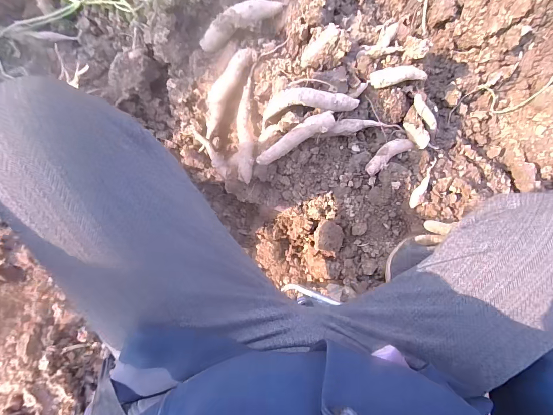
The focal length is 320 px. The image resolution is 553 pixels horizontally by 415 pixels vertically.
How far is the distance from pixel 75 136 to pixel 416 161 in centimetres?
65.7

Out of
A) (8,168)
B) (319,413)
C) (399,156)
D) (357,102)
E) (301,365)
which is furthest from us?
(399,156)

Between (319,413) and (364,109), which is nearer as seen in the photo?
(319,413)

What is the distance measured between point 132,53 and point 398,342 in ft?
2.48

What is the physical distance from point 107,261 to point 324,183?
0.49 meters

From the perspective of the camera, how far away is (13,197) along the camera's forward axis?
10.87 inches

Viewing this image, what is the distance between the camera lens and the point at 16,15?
81.8cm

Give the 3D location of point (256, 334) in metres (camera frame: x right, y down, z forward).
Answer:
(-0.022, 0.152, 0.385)

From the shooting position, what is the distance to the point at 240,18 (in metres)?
0.68

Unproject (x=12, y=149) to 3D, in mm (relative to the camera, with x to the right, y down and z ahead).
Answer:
(-198, -44, 267)

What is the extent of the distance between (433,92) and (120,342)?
915mm

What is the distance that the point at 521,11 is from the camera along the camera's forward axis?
770mm

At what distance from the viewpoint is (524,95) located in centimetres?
87.3

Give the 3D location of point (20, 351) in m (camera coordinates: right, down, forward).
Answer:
(-0.444, 0.253, 0.614)

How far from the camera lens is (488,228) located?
32.9cm

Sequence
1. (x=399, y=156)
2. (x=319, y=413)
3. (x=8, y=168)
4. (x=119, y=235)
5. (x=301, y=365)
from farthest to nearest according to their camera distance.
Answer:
(x=399, y=156)
(x=119, y=235)
(x=8, y=168)
(x=301, y=365)
(x=319, y=413)

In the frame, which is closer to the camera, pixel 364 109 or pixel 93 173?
pixel 93 173

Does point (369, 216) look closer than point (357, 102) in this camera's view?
No

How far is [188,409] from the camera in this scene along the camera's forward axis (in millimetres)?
195

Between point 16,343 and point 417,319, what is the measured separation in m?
0.68

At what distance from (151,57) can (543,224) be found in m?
0.78

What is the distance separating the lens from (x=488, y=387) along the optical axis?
33.2cm

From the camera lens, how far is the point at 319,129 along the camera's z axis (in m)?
0.64
